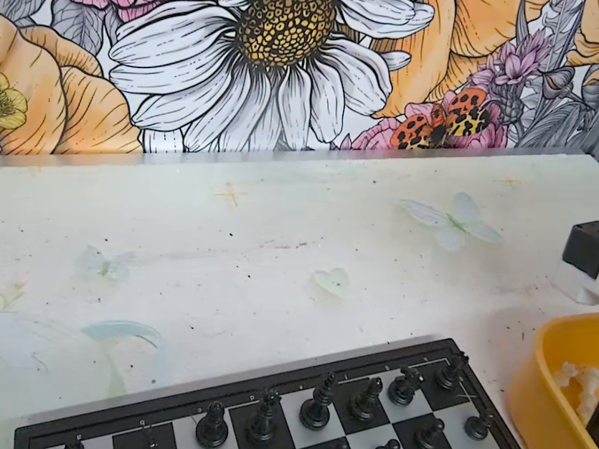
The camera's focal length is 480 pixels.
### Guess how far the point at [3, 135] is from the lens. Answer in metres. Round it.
0.48 metres.

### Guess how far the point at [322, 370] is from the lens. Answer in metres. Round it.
0.35 metres.

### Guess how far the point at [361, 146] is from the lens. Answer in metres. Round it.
0.65 metres.

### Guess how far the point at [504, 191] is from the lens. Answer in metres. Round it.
0.63 metres.

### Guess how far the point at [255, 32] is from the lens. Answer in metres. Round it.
0.50 metres.

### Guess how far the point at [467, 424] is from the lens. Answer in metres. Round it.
0.34 metres.

